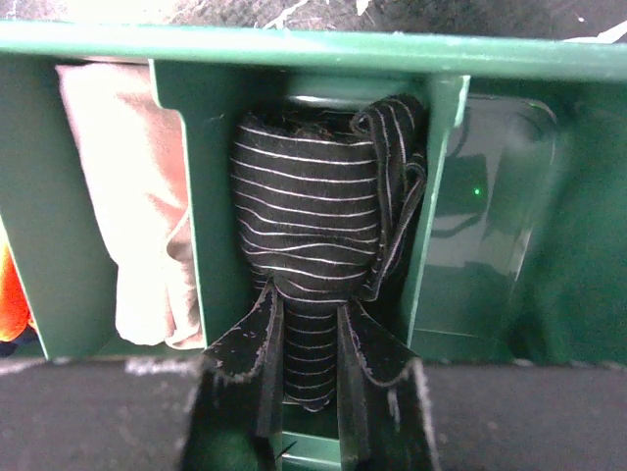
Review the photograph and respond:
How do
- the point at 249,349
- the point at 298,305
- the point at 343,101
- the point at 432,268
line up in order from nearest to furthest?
the point at 249,349 < the point at 298,305 < the point at 343,101 < the point at 432,268

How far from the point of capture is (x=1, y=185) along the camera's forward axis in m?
0.101

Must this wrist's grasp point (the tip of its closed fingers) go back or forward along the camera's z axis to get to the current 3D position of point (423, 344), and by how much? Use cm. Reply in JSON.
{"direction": "forward", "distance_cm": 2.3}

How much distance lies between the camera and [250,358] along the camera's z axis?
2.95 inches

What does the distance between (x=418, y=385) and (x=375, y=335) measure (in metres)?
0.050

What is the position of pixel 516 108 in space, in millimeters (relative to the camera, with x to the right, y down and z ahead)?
(71, -46, 135)

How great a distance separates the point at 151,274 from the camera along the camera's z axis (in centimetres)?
12.2

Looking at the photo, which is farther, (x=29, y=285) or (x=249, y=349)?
(x=29, y=285)

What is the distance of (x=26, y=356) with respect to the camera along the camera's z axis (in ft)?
0.444

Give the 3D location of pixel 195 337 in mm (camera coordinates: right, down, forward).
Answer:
(-43, 34, 135)

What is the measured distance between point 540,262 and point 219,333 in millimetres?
125

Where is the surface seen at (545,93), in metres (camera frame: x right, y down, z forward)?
(0.078, -0.050, 0.130)

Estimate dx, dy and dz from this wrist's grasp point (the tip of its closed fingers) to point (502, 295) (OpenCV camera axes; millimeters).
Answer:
(82, 5, 18)

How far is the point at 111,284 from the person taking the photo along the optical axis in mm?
137

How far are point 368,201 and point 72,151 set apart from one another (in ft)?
0.298

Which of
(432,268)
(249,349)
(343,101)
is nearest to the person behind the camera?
(249,349)

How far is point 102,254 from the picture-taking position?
0.131m

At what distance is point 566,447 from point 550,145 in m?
0.137

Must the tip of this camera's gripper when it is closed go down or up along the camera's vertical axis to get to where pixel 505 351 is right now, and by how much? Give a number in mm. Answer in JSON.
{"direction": "down", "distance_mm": 30}

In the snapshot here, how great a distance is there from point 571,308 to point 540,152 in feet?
0.186

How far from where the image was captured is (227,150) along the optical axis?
10.9cm

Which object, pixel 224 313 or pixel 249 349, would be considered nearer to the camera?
pixel 249 349

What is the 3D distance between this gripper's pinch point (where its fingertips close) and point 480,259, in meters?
0.072

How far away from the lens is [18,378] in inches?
1.28

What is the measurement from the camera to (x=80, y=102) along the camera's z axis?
0.104 metres

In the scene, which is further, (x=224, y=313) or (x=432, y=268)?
(x=432, y=268)

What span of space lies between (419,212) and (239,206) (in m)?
0.052
